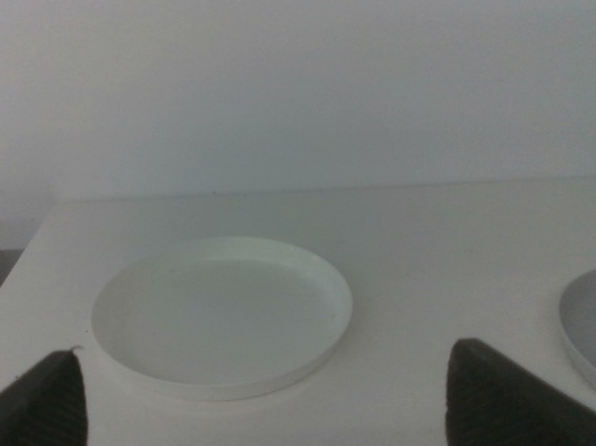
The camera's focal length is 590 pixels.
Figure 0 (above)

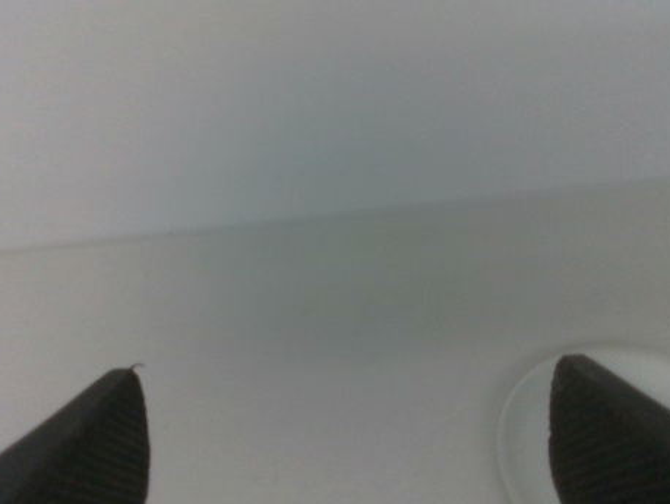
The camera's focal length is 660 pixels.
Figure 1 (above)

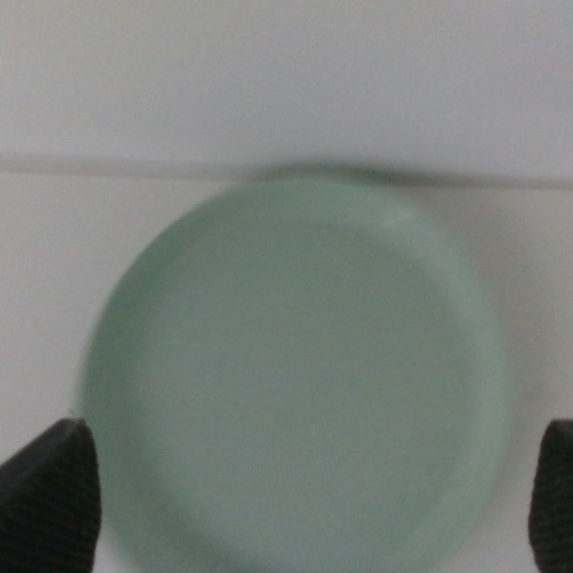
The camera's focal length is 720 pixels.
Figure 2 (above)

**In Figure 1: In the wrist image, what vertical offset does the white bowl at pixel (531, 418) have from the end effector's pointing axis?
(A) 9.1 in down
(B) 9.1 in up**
(A)

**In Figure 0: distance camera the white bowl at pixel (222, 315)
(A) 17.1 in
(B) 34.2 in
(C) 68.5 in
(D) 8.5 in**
(A)

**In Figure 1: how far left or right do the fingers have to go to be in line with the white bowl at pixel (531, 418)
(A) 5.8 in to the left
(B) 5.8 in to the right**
(B)

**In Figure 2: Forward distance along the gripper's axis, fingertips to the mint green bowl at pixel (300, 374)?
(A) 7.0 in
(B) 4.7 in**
(A)

